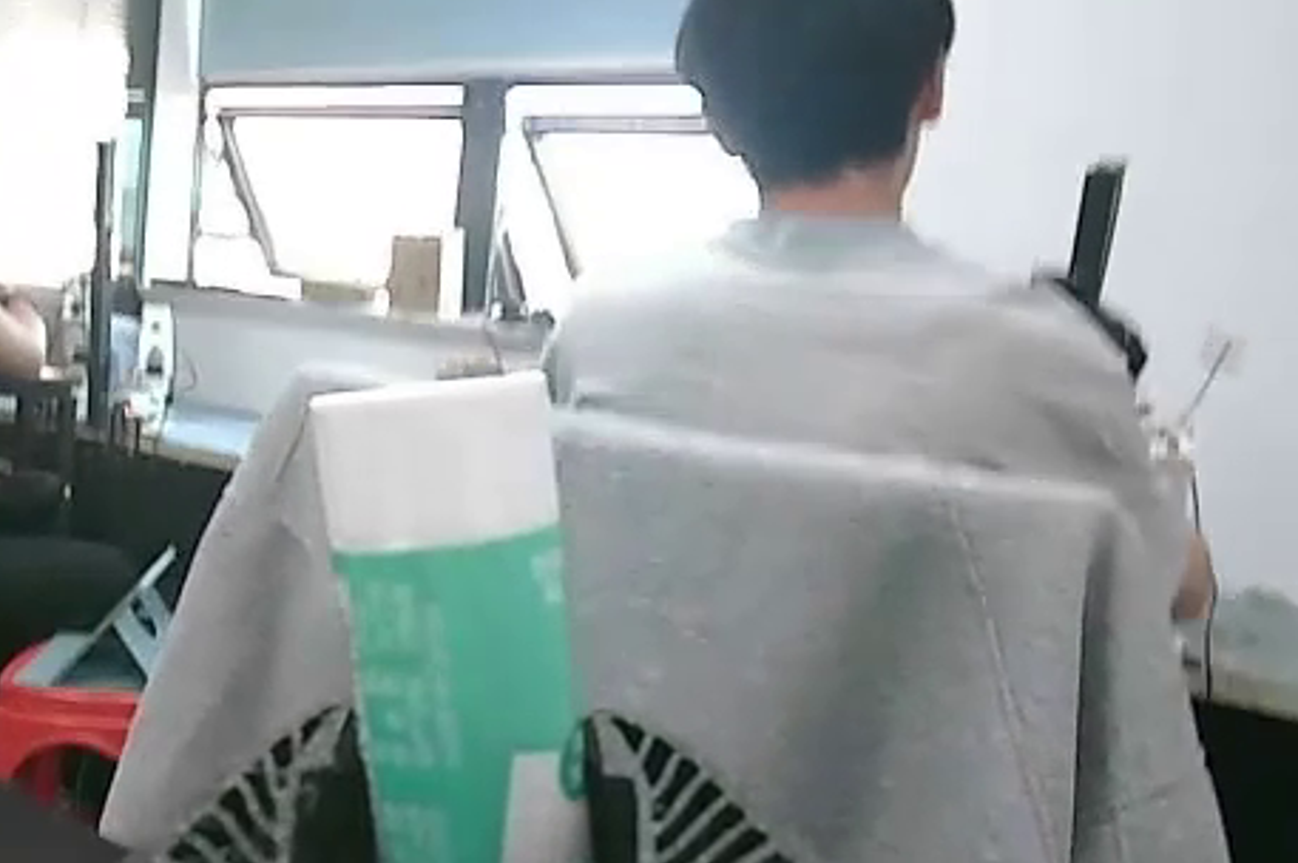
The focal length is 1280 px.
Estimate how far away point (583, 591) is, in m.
0.55
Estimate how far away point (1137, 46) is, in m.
1.82
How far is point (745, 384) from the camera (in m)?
0.68
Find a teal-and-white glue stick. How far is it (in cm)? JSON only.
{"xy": [435, 472], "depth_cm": 11.4}
